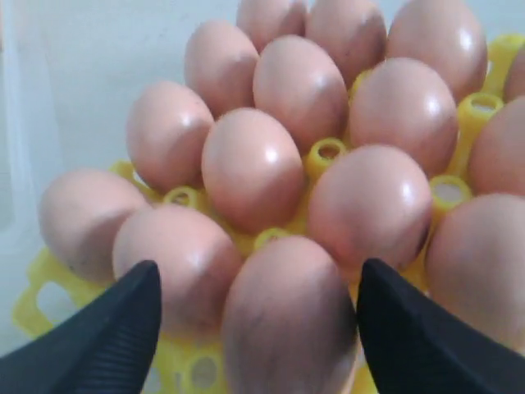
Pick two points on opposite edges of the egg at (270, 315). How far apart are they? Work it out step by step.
True size ≈ 3.7 cm
Edges: (223, 315), (354, 315)
Apparent size = 354 - 223 = 131 px
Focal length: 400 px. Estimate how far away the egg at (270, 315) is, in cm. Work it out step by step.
Depth = focal length · true size / apparent size = 400 · 3.7 / 131 = 11.3 cm
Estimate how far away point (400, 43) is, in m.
0.171
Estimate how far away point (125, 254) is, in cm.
13.4
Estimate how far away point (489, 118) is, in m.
0.149
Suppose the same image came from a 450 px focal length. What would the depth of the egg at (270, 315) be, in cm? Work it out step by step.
Depth = focal length · true size / apparent size = 450 · 3.7 / 131 = 12.7 cm
